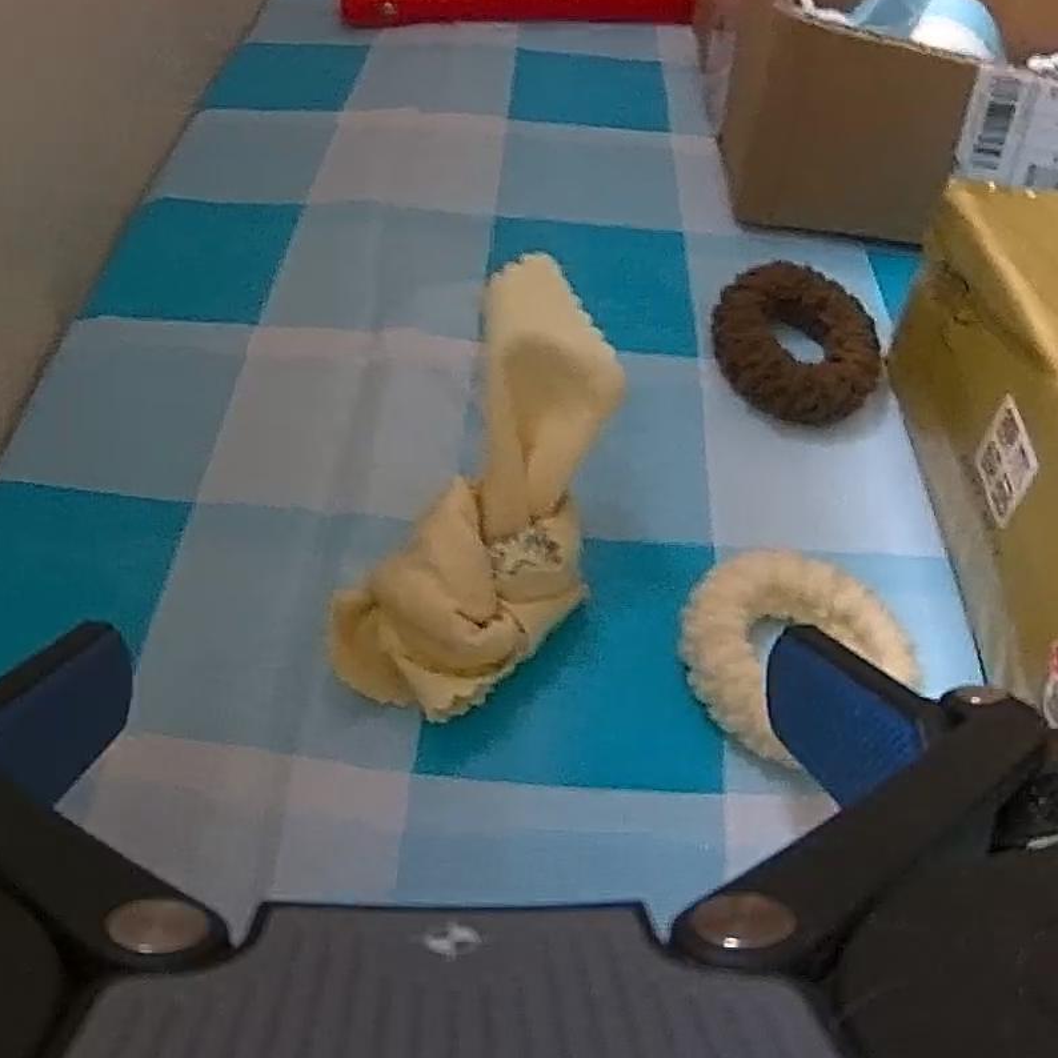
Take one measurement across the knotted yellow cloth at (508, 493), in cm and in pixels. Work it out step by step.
Actual size ≈ 7.5 cm
Opposite edges: (405, 705), (592, 323)
Apparent size = √((592 - 405)² + (705 - 323)²) = 425 px
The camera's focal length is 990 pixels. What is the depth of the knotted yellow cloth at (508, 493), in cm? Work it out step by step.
Depth = focal length · actual size / apparent size = 990 · 7.5 / 425 = 17.5 cm
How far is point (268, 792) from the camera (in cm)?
16.3
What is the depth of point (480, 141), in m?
0.315
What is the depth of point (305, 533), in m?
0.204
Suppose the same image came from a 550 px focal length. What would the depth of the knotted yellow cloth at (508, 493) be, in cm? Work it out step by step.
Depth = focal length · actual size / apparent size = 550 · 7.5 / 425 = 9.7 cm
